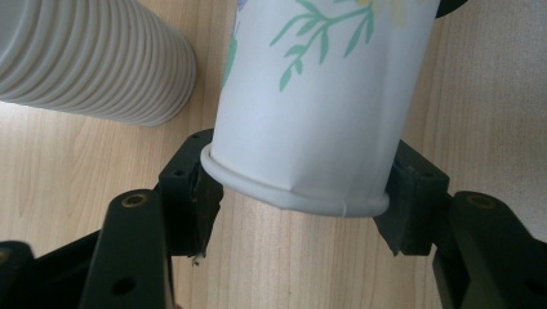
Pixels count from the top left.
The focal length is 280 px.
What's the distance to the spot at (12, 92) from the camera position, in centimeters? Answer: 11.1 centimeters
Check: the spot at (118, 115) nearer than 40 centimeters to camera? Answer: yes
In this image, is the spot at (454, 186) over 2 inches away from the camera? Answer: yes
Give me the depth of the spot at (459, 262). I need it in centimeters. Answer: 6.9 centimeters
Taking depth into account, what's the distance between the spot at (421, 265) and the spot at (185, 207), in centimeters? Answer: 12.7 centimeters
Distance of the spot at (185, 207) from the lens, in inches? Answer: 3.0 inches
